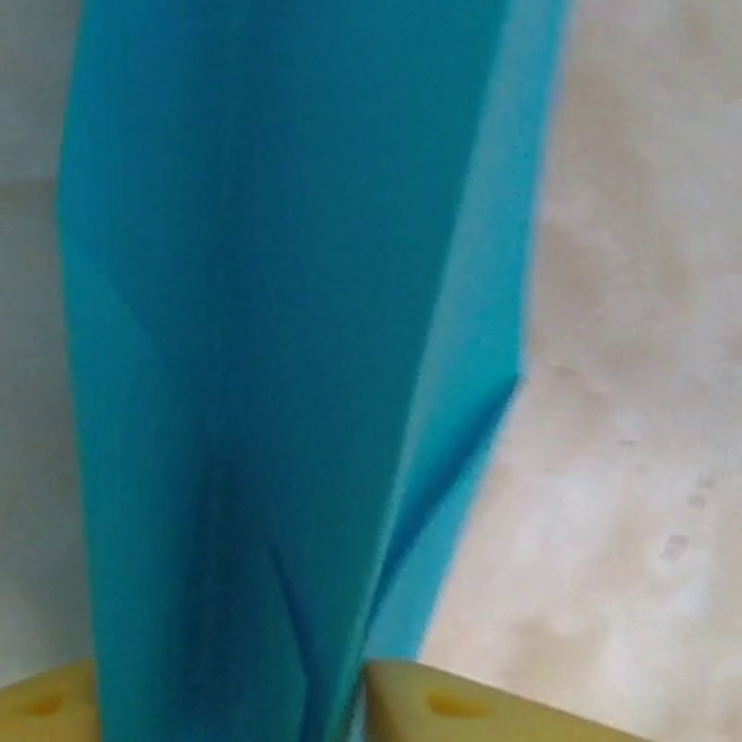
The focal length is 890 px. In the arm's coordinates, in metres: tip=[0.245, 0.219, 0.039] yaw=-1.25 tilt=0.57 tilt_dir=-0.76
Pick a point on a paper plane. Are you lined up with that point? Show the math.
Paper plane: at (300, 270)
Spot straight below the gripper: (157, 616)
Gap right in the picture: about 0.021 m
Gap up in the picture: about 0.043 m
Picture right, in the arm's axes = (cos(yaw), sin(yaw)) = (cos(-1.25), sin(-1.25)) = (0.315, -0.949)
Picture up, in the arm's axes = (-sin(yaw), cos(yaw)) = (0.949, 0.315)
Move = gap right * picture right + gap up * picture up = 0.021 * (0.315, -0.949) + 0.043 * (0.949, 0.315) = (0.047, -0.006) m
Goal = tip + move = (0.245, 0.219) + (0.047, -0.006) = (0.292, 0.213) m
Distance to move = sqrt(0.047^2 + (-0.006)^2) = 0.047 m
Lined up (within 0.02 m)? 0.047 >= 0.02, so no
